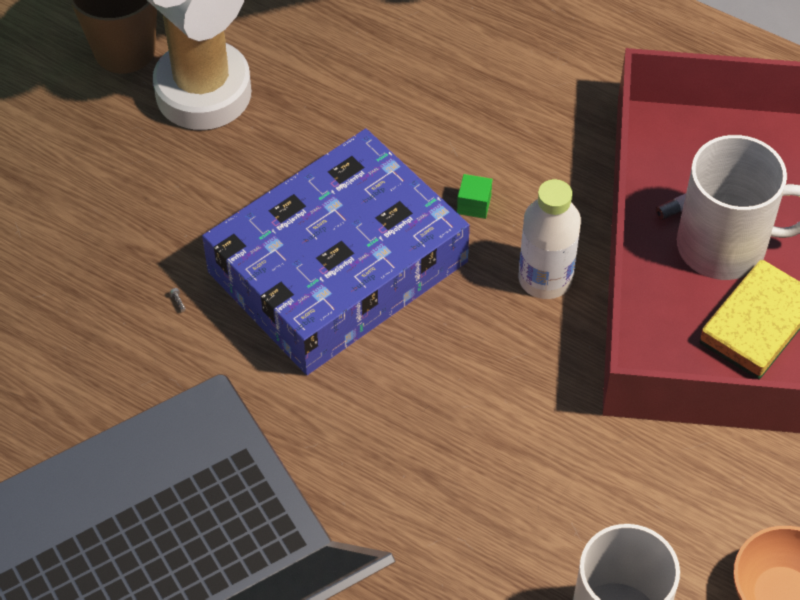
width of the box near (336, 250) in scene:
0.2m
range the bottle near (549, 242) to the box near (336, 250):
0.2m
